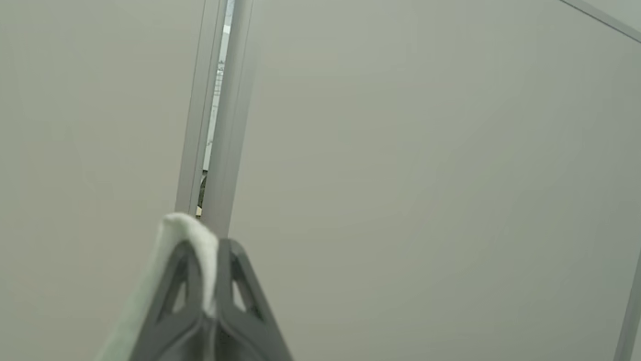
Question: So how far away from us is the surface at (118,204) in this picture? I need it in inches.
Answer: Looks like 19.9 in.

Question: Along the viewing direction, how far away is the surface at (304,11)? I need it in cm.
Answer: The depth is 63.6 cm.

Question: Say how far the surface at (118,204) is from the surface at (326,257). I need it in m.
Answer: ~0.311 m

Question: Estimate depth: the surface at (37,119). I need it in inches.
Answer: I'd say 17.8 in.

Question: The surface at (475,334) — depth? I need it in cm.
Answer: It's 85.0 cm away.

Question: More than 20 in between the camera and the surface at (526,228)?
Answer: Yes

